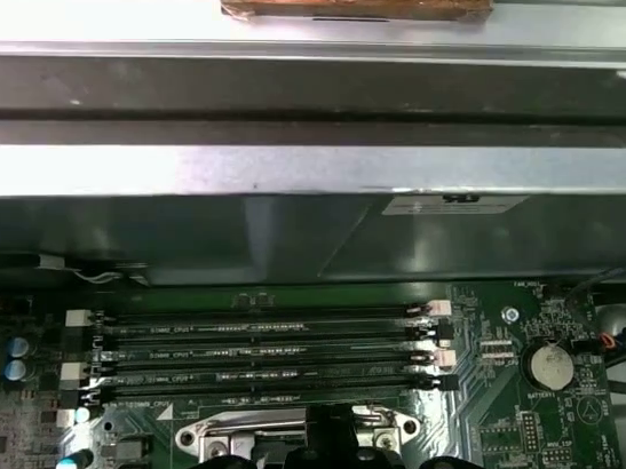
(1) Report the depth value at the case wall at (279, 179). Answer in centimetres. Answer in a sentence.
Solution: The case wall at (279, 179) appears at a camera distance of 5.8 cm.
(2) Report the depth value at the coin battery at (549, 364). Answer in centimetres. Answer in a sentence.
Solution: The coin battery at (549, 364) appears at a camera distance of 20.3 cm.
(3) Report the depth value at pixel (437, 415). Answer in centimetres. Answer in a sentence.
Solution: Pixel (437, 415) appears at a camera distance of 19.8 cm.
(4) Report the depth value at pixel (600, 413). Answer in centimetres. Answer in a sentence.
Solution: Pixel (600, 413) appears at a camera distance of 20.7 cm.
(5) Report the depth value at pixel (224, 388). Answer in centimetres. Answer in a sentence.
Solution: Pixel (224, 388) appears at a camera distance of 19.1 cm.
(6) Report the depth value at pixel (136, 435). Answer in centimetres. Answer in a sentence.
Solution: Pixel (136, 435) appears at a camera distance of 18.3 cm.
